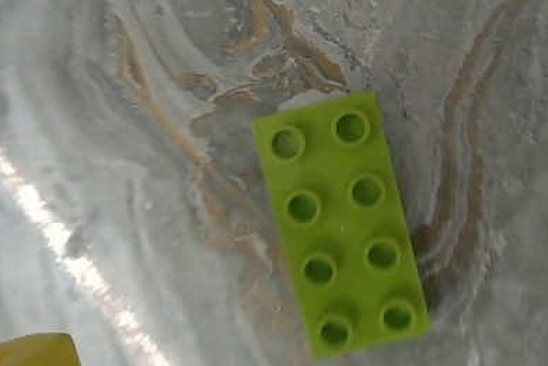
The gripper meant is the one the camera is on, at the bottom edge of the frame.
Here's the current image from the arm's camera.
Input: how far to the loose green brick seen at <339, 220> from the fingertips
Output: Roughly 0.046 m
